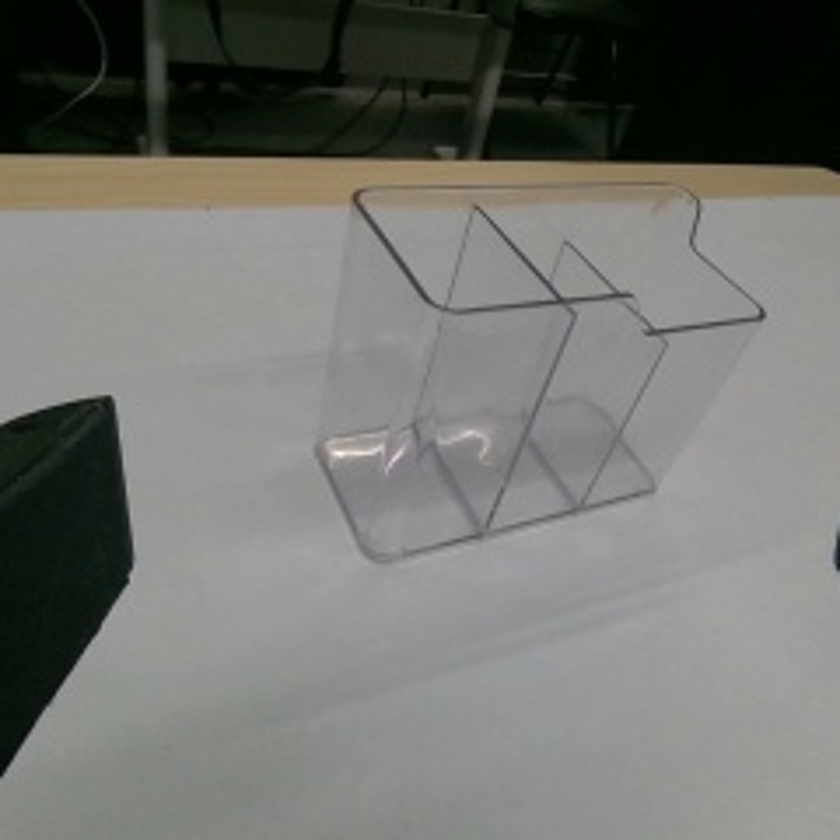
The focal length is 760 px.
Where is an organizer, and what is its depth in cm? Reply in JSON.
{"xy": [544, 327], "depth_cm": 19.7}
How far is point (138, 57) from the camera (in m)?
1.69
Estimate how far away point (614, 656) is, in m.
0.24
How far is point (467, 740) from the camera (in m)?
0.21
